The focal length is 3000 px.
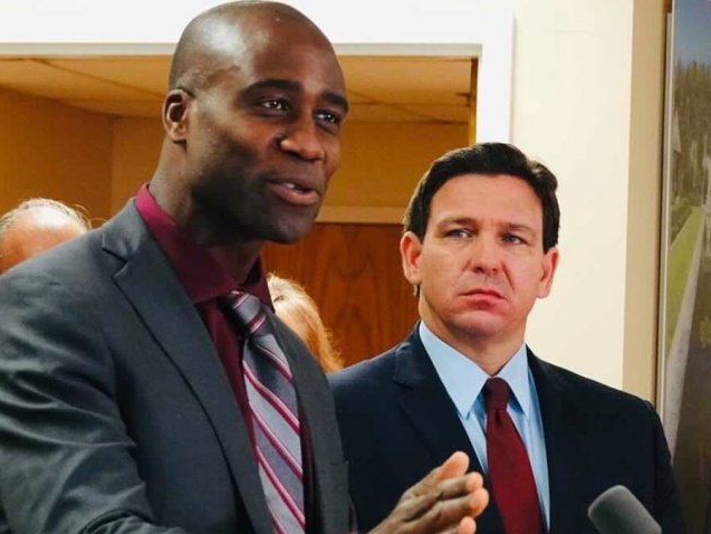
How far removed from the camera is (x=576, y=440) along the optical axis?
14.0ft

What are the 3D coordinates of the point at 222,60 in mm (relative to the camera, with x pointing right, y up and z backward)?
(-113, 175, -2540)

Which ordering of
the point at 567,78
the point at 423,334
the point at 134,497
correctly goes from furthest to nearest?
the point at 567,78 → the point at 423,334 → the point at 134,497

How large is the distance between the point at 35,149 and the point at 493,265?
8784 millimetres

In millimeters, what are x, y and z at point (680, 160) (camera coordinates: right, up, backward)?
(768, 252, -7093)

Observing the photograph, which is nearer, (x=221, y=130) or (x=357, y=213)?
(x=221, y=130)

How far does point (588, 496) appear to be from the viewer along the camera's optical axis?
13.7 feet

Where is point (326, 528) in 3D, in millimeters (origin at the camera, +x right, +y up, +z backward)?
(-25, -230, -2629)

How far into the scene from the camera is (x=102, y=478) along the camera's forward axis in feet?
7.54

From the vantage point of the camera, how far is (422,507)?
2110 mm

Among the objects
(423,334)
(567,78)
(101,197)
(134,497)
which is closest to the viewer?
(134,497)

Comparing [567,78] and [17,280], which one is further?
[567,78]

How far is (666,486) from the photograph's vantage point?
4437mm

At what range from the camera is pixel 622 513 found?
8.52ft

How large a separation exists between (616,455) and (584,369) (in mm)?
2217

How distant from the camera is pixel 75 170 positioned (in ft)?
44.8

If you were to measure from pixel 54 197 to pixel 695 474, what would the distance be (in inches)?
241

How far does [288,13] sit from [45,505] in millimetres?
527

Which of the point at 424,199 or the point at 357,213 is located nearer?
the point at 424,199

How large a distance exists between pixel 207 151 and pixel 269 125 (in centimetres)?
7

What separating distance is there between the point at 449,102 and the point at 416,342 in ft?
25.2

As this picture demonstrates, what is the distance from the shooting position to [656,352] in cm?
695

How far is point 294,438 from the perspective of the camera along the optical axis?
2.63 m
